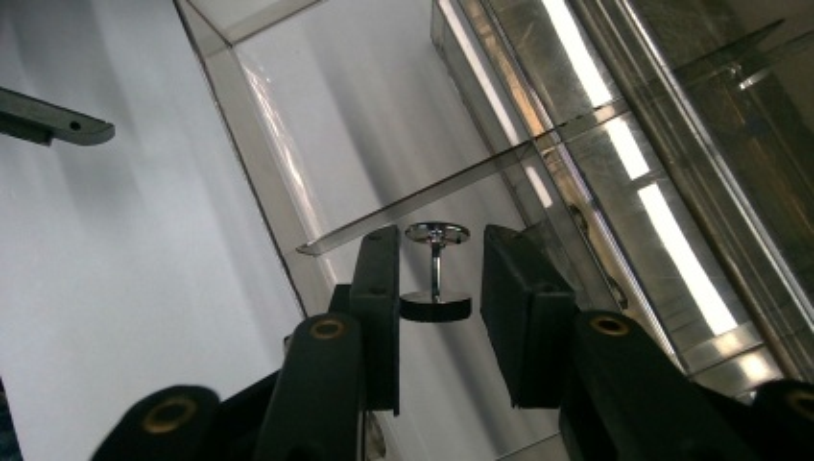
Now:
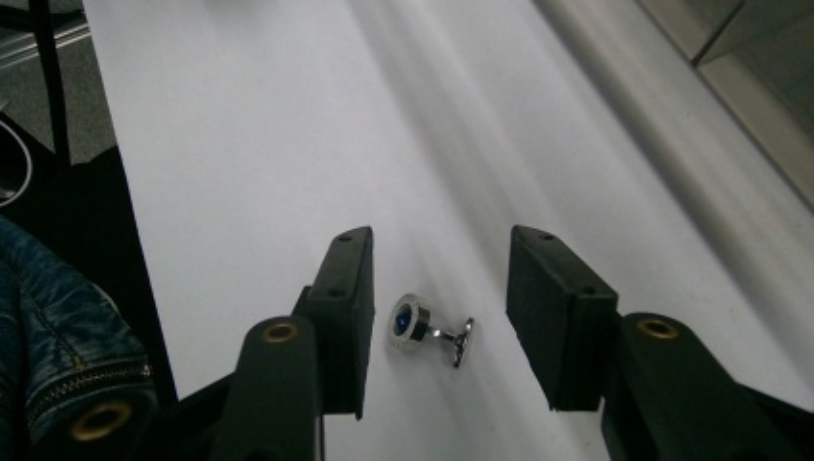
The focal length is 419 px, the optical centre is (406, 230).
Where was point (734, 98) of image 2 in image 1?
hidden
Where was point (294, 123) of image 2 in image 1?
[163, 338]
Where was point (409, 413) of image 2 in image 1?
out of view
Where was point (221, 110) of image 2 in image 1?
[93, 320]
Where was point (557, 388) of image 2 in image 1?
on the gripper
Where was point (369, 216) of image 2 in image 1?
hidden
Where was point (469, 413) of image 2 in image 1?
out of view
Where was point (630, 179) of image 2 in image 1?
[454, 410]
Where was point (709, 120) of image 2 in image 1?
hidden
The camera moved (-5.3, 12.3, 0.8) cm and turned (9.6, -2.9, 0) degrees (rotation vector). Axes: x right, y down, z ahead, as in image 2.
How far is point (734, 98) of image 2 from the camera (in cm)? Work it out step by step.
Same point in image 1: hidden, so can't triangulate
Depth by eye ≈ 15.7 cm
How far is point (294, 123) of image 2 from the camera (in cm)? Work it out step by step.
Same point in image 1: (163, 338)
Lens distortion: small
With the camera's turn undone = (163, 338) rotated by (-9.6, 2.9, 0) degrees = (177, 413)
Disparity in y = 413 − 123 = 290 px
Pixels from centre = 413 − 230 = 183 px
Depth = (focal length × move down − pixels from centre × move ahead) ÷ disparity = (419 × 12.3 − 183 × 0.8) ÷ 290 = (5153.7 − 146.4) ÷ 290 = 5007.3 ÷ 290 = 17.3 cm
